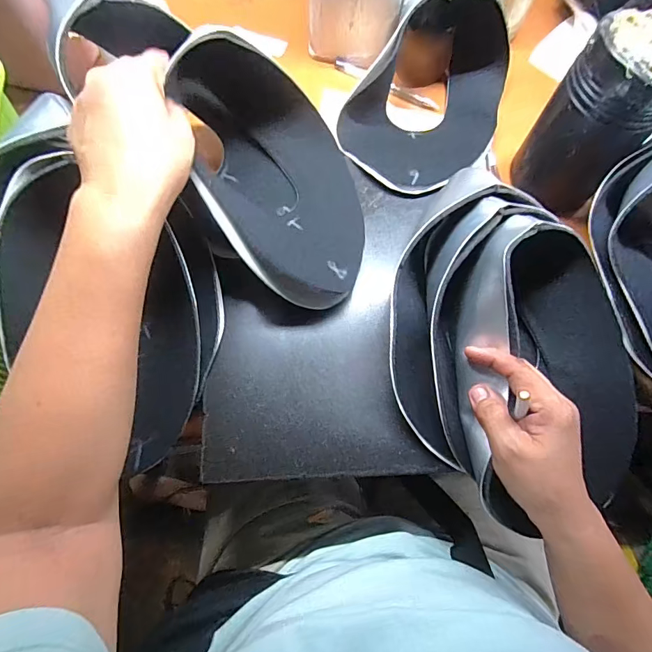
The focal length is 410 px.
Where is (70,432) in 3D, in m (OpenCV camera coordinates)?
(-0.148, 0.062, 0.239)

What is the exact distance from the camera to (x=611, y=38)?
328 millimetres

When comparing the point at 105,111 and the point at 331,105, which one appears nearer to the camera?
the point at 105,111

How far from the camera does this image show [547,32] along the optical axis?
0.547 m

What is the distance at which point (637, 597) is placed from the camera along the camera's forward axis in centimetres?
28.0

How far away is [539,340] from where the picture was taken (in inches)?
14.61

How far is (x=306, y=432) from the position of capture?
358 mm

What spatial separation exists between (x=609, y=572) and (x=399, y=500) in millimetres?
260

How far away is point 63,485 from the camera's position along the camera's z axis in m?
0.235

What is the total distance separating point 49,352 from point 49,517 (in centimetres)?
9.3

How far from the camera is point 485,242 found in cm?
33.6

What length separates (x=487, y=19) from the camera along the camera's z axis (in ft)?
1.500

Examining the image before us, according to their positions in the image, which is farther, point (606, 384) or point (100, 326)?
point (606, 384)

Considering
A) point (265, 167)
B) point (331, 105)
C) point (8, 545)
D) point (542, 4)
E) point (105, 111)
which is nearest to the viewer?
point (8, 545)

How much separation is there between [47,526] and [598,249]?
47.0 centimetres

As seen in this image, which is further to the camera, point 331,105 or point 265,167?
point 331,105

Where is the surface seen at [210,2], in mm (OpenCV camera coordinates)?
(-148, -412, 555)

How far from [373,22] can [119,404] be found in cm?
47.0

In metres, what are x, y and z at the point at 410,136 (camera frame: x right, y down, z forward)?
(0.097, -0.213, 0.480)

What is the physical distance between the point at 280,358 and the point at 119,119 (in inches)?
8.37

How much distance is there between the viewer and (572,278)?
0.352m

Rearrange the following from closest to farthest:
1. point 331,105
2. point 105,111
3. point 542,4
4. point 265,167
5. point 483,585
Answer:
1. point 105,111
2. point 483,585
3. point 265,167
4. point 331,105
5. point 542,4

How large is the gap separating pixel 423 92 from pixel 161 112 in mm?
354
